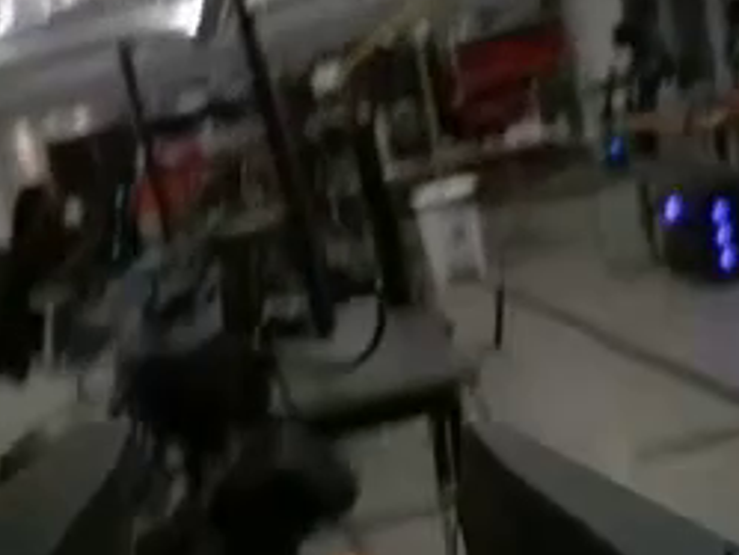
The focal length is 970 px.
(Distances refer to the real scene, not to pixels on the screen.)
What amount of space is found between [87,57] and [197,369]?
15.999 feet

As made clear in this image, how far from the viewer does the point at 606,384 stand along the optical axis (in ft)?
14.20

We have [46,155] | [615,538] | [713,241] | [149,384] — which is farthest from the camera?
[713,241]

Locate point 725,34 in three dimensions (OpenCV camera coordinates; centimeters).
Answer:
(194.7, -135.6, 579.9)

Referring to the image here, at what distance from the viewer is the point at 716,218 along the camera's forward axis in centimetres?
559.0

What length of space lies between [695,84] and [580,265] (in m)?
1.26

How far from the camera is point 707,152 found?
5838mm

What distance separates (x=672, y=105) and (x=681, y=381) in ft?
7.48

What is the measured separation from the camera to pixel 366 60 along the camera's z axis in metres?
5.72

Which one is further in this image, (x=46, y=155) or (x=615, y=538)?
(x=46, y=155)

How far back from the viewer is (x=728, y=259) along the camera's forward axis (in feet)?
18.24

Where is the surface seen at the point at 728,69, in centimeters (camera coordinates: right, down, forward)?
(197.1, -116.2, 582.3)

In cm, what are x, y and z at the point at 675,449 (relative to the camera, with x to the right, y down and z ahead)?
(103.2, 59.7, 353.4)

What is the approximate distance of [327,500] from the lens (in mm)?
505

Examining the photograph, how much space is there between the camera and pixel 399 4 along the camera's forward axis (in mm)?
5641

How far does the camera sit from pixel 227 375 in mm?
541

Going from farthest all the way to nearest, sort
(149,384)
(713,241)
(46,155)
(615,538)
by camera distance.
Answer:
(713,241) > (46,155) > (149,384) > (615,538)

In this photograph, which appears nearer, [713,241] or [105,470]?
[105,470]

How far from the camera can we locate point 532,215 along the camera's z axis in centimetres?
654.2

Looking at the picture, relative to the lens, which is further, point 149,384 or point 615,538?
point 149,384

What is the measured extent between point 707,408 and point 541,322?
162.2cm

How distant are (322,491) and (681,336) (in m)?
4.50

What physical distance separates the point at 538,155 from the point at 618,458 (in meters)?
3.02
